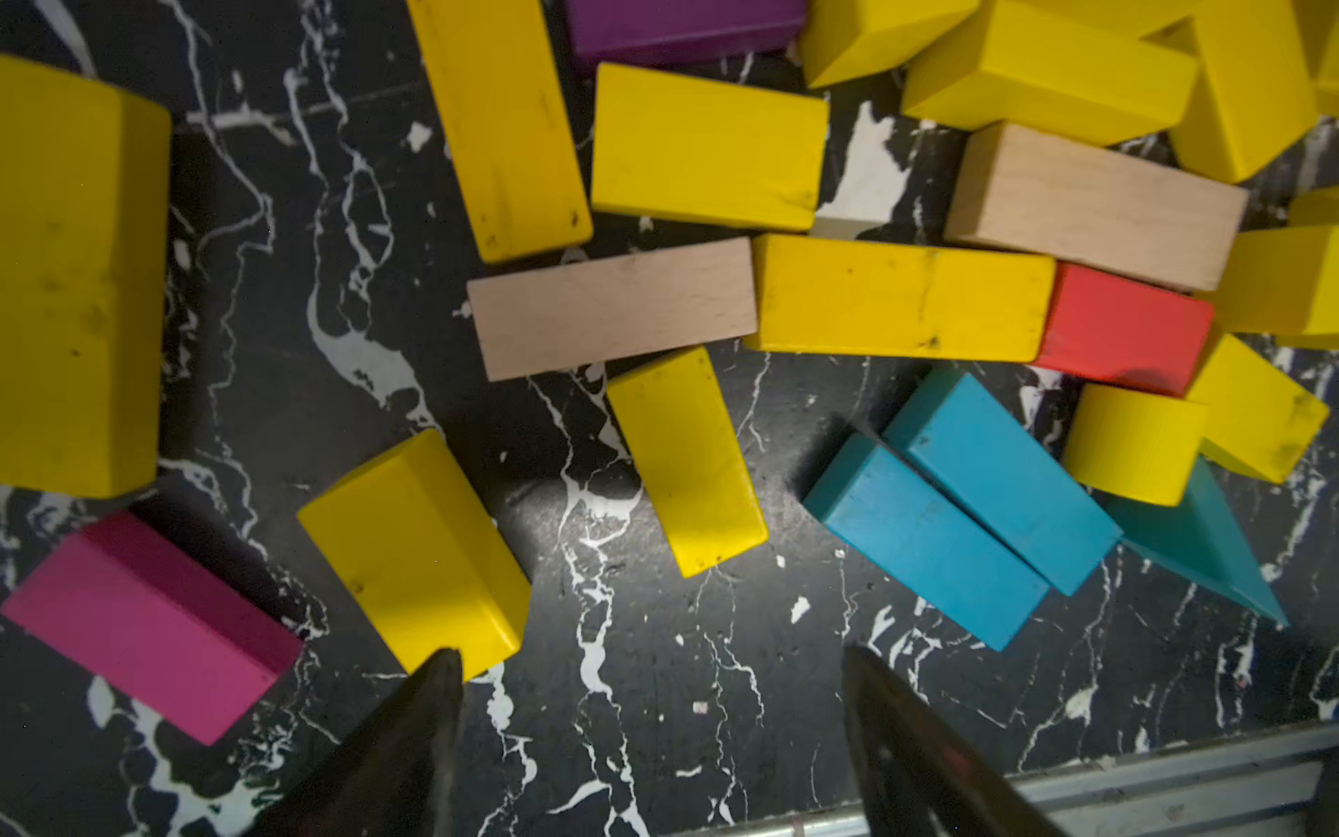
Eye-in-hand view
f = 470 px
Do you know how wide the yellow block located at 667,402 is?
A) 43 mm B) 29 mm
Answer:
B
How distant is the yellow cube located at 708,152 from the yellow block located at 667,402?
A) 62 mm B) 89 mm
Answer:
A
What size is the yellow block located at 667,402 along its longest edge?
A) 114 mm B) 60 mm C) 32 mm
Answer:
B
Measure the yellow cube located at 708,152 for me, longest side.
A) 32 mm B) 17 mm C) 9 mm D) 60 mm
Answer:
D
